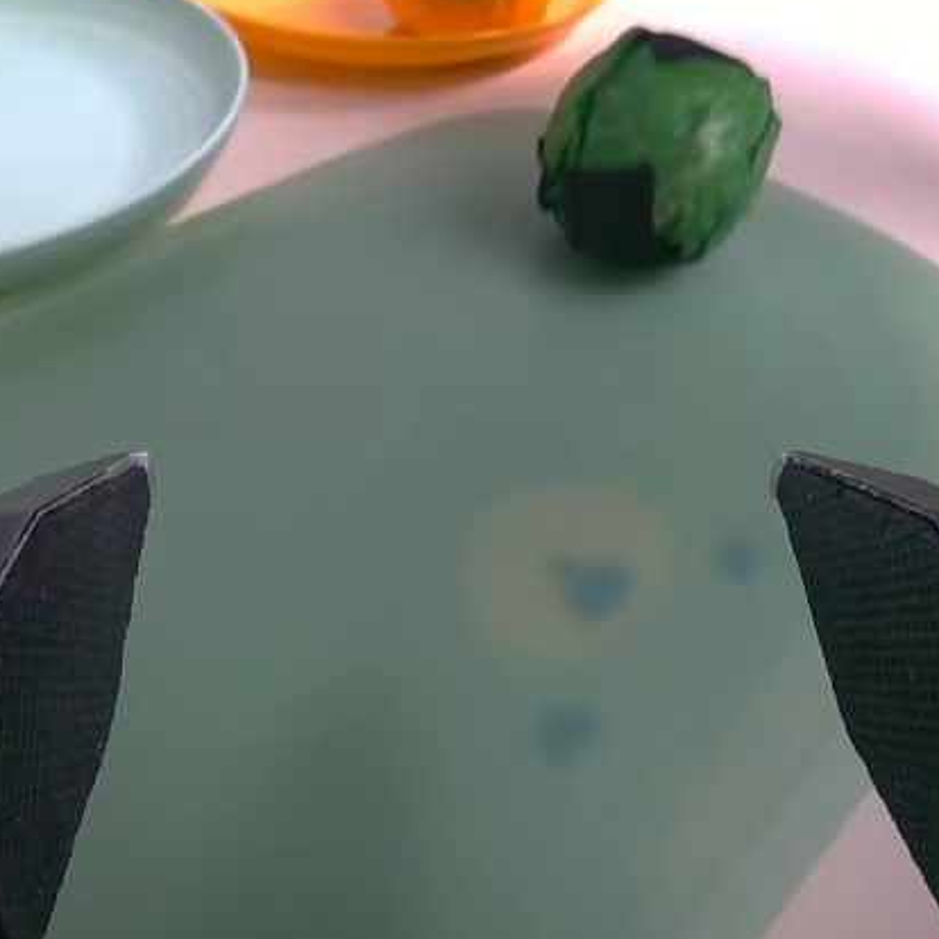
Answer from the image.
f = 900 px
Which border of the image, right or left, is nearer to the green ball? Right.
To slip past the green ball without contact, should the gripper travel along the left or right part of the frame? Left.
